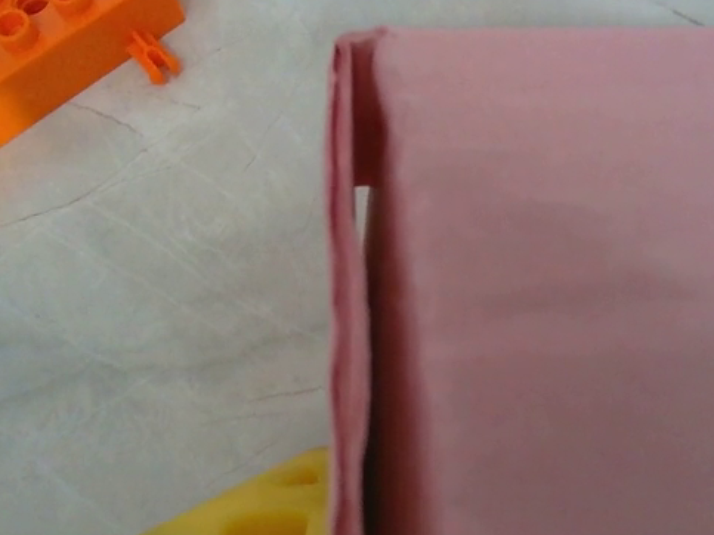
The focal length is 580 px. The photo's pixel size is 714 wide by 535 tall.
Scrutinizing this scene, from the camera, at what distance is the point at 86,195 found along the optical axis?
0.498 ft

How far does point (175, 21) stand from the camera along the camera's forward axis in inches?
6.47

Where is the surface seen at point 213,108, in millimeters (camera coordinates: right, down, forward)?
(-39, -44, 159)

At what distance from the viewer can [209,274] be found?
0.479 feet

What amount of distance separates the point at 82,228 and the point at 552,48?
135mm

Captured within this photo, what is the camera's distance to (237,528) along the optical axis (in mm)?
69

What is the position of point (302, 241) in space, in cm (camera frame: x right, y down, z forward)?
(-1.4, -0.7, 14.8)

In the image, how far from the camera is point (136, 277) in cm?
14.6

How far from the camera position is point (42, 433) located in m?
0.135

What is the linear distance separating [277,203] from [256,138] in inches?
0.79

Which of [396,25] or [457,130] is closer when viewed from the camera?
[457,130]

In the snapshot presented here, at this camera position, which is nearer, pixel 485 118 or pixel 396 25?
pixel 485 118

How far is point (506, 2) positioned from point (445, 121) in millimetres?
54

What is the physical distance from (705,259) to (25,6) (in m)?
0.180

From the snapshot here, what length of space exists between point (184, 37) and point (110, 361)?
0.093 m

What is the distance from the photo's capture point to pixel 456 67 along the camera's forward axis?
0.499 ft

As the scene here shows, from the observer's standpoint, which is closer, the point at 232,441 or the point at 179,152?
the point at 232,441

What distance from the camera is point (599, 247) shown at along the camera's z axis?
0.131 m

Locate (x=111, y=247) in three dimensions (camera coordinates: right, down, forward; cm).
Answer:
(-6.3, -0.5, 14.8)

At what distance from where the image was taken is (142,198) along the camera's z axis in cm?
15.2
